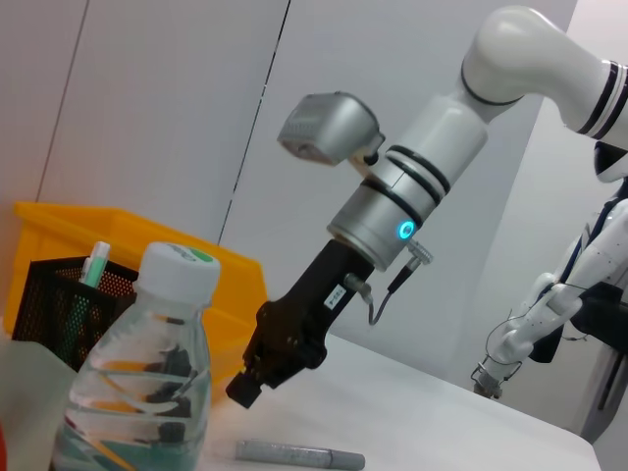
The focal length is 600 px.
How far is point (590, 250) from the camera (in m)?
1.787
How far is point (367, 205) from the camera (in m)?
0.481
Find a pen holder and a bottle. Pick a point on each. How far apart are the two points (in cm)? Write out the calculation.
Pen holder: at (66, 314), depth ≈ 40.4 cm
Bottle: at (138, 404), depth ≈ 23.2 cm
Difference across the image ≈ 9.7 cm
Depth difference = 40.4 − 23.2 = 17.2 cm
Distance = √(difference across the image² + depth difference²) = √(9.7² + 17.2²) = 19.7 cm
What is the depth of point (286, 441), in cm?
50.5
